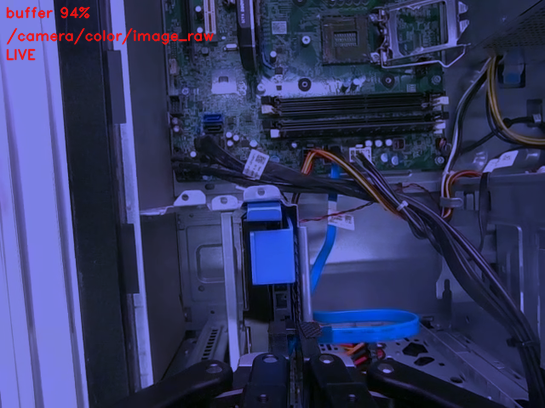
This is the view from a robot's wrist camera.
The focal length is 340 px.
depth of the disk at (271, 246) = 16.3 cm
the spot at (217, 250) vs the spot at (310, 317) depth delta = 14.2 cm
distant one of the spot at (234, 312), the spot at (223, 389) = the spot at (234, 312)
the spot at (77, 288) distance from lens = 14.5 cm
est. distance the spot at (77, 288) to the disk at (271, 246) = 8.7 cm
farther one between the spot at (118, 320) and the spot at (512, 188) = the spot at (512, 188)
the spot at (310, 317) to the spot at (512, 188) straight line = 16.7 cm
